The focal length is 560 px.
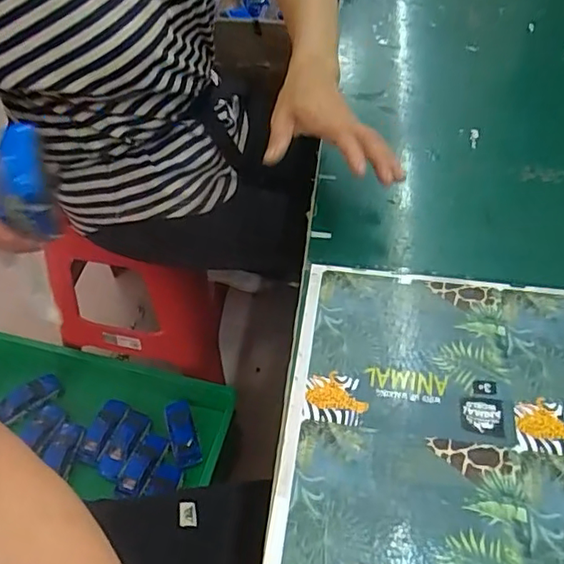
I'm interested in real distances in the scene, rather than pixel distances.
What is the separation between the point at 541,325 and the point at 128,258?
62.9 centimetres

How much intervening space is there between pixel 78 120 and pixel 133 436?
62.6 cm

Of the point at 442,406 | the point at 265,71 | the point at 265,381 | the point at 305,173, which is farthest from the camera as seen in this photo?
the point at 265,381

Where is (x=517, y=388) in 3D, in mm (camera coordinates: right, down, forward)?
(168, 76, 408)

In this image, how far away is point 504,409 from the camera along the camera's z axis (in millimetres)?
398

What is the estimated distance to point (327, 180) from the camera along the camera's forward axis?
57.5 centimetres

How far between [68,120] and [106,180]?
91mm

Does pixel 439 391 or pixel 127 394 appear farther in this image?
pixel 127 394

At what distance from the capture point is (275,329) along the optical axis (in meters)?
1.264

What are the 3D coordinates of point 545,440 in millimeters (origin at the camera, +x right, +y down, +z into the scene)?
(176, 106, 382)

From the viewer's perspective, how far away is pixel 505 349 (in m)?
0.429

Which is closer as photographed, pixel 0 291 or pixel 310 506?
pixel 310 506

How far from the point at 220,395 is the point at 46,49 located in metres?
0.703

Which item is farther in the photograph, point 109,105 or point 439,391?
point 109,105

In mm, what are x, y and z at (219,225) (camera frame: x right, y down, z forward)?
(-90, -80, 808)

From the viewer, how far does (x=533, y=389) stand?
40.7 centimetres

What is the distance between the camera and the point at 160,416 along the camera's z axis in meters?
1.176

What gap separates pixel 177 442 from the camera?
105.7cm

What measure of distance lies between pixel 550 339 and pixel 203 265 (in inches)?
21.53

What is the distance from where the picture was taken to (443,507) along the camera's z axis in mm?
354

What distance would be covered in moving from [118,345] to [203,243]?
414mm

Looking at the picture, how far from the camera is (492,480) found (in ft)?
1.198

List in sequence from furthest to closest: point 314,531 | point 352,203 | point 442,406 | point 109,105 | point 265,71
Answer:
1. point 265,71
2. point 109,105
3. point 352,203
4. point 442,406
5. point 314,531
